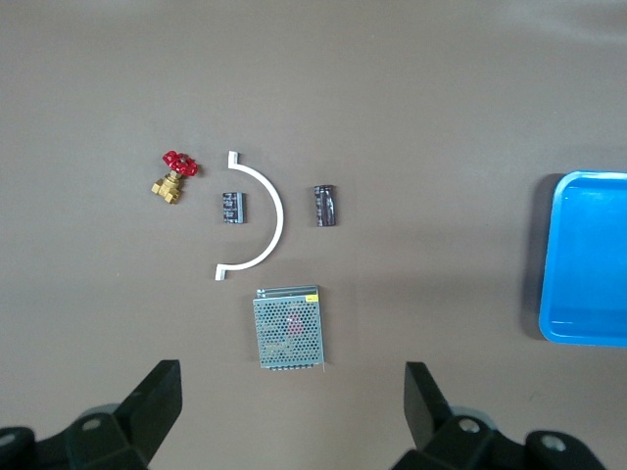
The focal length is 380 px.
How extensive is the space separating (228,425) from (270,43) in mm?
618

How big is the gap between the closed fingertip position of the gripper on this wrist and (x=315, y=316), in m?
0.415

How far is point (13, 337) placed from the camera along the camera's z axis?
622 millimetres

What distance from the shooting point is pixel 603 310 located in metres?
0.605

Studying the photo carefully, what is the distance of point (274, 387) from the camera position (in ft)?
2.060

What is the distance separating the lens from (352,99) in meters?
0.575

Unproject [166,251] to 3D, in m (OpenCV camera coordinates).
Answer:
(-0.241, 0.019, 0.605)

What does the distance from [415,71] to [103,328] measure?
0.642 m

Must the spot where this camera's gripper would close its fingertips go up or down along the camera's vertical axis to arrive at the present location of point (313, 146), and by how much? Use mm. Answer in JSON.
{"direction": "up", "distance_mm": 205}

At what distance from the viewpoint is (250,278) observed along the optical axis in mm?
608

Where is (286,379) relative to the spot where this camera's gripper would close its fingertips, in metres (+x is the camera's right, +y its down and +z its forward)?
(-0.039, 0.170, 0.462)

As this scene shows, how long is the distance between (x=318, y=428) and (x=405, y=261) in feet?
1.034

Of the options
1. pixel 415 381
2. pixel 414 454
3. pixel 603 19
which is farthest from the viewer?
pixel 603 19

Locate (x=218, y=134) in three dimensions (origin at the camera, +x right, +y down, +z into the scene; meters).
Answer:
(-0.150, -0.161, 0.584)

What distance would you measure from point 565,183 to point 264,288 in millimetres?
481

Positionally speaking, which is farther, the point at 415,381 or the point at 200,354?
the point at 200,354

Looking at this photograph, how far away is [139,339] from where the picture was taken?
2.040ft

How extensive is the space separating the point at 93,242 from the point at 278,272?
30.1cm

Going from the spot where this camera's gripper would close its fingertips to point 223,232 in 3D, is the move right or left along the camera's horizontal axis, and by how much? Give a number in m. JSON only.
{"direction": "left", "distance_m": 0.136}

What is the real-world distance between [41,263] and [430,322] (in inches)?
25.04

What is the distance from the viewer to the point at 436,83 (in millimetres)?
571

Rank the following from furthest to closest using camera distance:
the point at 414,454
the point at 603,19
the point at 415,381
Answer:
1. the point at 603,19
2. the point at 415,381
3. the point at 414,454

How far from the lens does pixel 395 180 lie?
23.14 inches

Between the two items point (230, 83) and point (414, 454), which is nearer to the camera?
point (414, 454)

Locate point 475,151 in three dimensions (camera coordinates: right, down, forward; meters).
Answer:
(0.244, -0.135, 0.581)

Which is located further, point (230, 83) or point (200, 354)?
point (200, 354)

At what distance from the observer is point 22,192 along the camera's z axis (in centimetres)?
59.6
